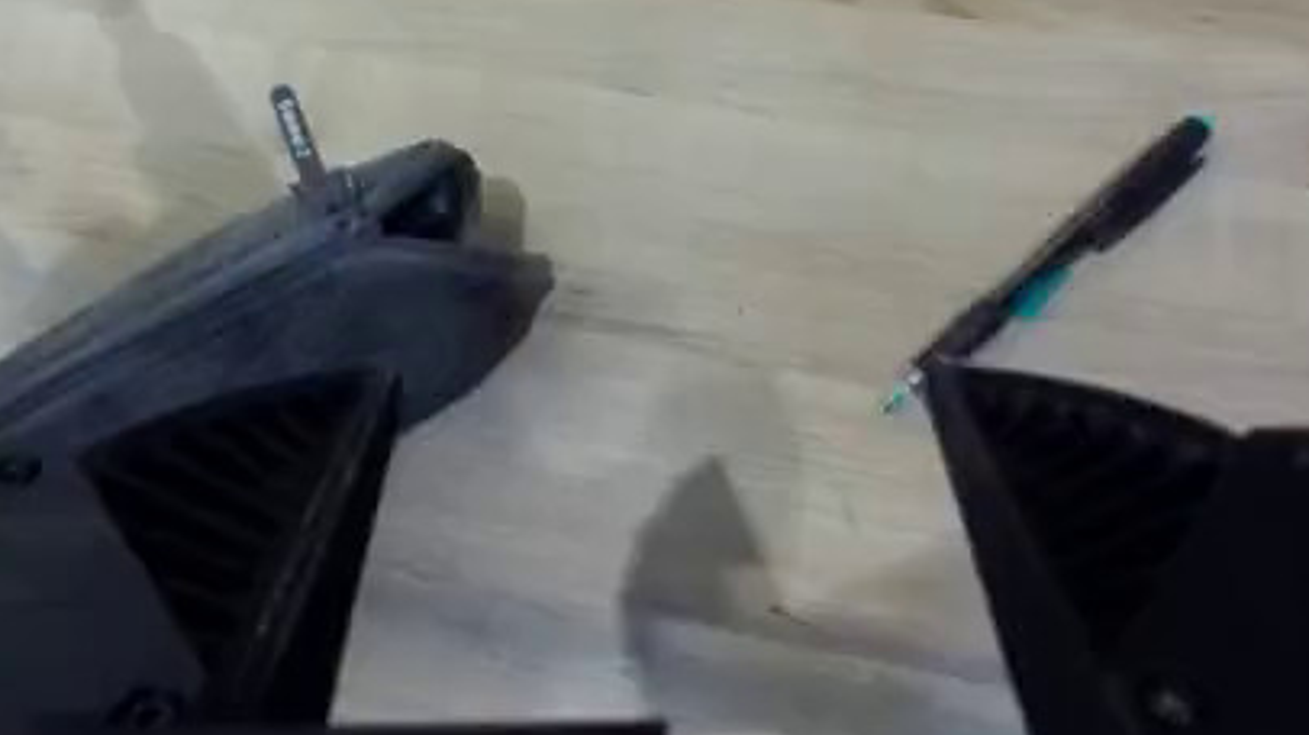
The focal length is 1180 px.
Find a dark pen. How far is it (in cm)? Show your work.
Position in the image: (1162, 169)
Edges: (884, 410), (1210, 127)
Apparent span = √((1210 - 884)² + (410 - 127)²) = 432 px
True span ≈ 14.4 cm
Distance from the camera = focal length × true span / apparent span = 1180 × 14.4 / 432 = 39.3 cm
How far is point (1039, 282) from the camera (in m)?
0.393
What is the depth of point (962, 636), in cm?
37.8
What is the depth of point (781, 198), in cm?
42.0
